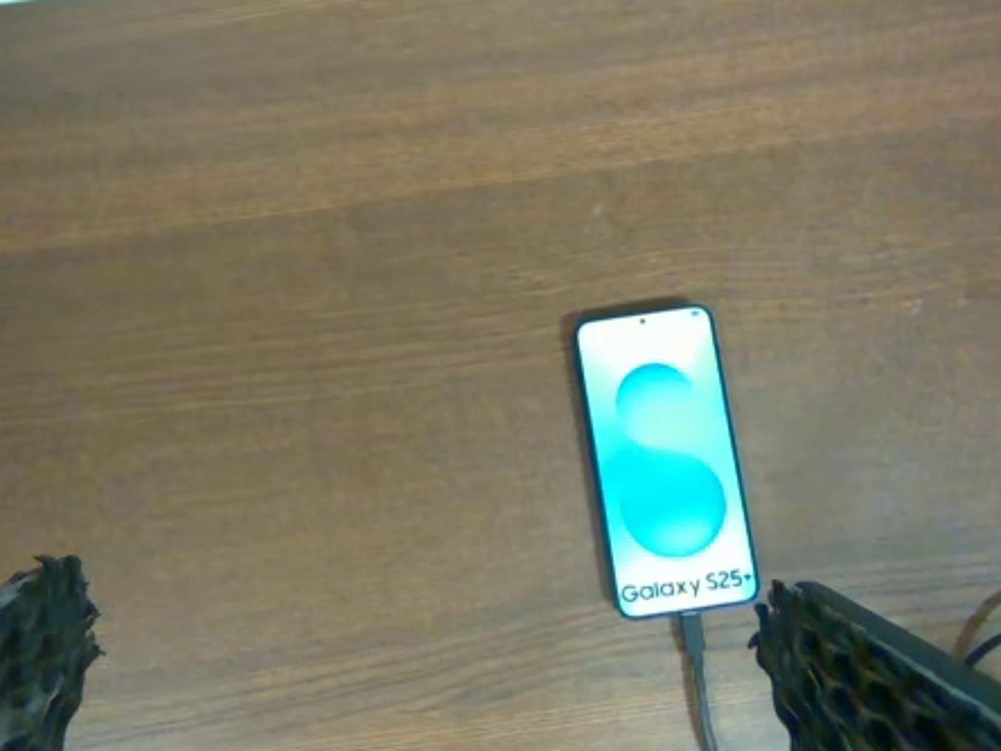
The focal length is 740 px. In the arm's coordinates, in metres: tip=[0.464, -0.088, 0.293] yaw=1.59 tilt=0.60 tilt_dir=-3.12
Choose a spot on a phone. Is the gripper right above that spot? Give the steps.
Phone: pixel (648, 352)
Where the gripper would land: (437, 498)
Error right in the picture ≈ 0.114 m
Error up in the picture ≈ 0.078 m
Picture right, in the arm's axes = (cos(yaw), sin(yaw)) = (cos(1.59), sin(1.59)) = (-0.019, 1.000)
Picture up, in the arm's axes = (-sin(yaw), cos(yaw)) = (-1.000, -0.019)
Move = error right * picture right + error up * picture up = 0.114 * (-0.019, 1.000) + 0.078 * (-1.000, -0.019) = (-0.080, 0.113) m
Goal = tip + move = (0.464, -0.088) + (-0.080, 0.113) = (0.384, 0.025) m
Length of the move = sqrt((-0.080)^2 + 0.113^2) = 0.138 m
Lined up (within 0.02 m)? 0.138 >= 0.02, so no
